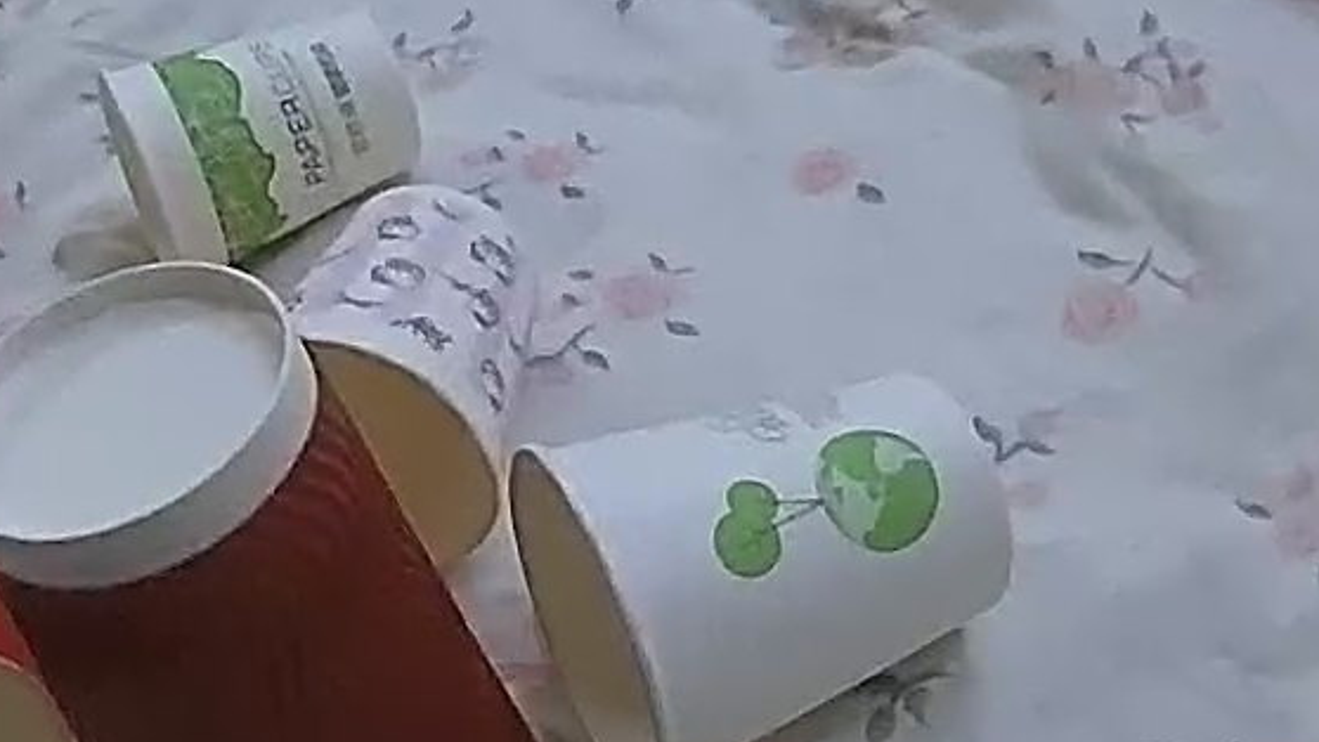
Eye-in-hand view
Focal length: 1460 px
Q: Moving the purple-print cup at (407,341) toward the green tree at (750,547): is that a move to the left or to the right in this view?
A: right
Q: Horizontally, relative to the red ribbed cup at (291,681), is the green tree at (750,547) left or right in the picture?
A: right
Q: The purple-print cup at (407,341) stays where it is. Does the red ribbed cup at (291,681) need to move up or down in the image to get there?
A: up
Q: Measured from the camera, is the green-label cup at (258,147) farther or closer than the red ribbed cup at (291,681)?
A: farther
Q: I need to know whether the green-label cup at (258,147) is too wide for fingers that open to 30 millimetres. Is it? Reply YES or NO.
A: YES
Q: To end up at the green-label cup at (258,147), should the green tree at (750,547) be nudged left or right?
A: left
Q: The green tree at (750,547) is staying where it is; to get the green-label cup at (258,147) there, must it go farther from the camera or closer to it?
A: closer
